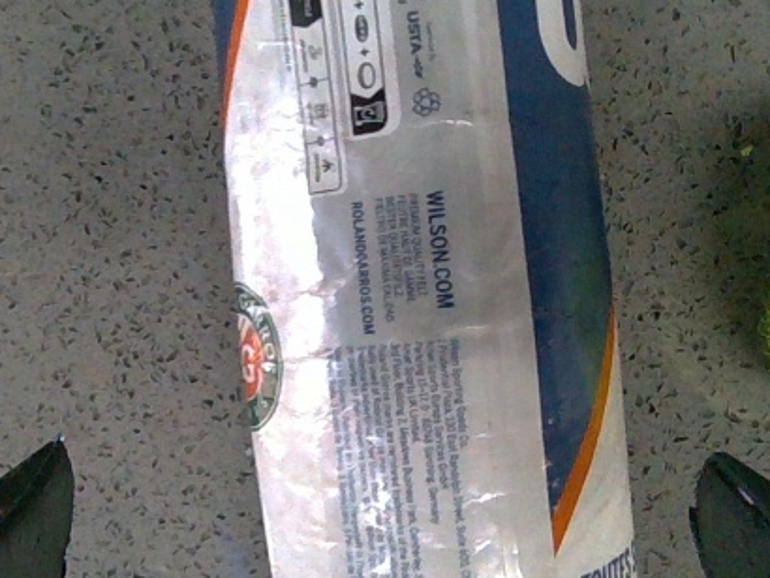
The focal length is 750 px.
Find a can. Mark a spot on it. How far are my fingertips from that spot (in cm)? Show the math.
Where the fingertips would meet: at (367, 469), depth ≈ 10.0 cm
Can: at (427, 325), depth ≈ 12.8 cm
Forward = object depth - fingertip depth = 12.8 - 10.0 = 2.8 cm
Right of the fingertips ≈ 1.2 cm
Down from the fingertips ≈ -1.8 cm
Distance = sqrt(forward^2 + right^2 + down^2) = sqrt(2.8^2 + 1.2^2 + (-1.8)^2) = 3.5 cm
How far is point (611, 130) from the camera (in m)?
0.19
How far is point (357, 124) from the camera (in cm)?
12.9
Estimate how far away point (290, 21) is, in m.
0.13
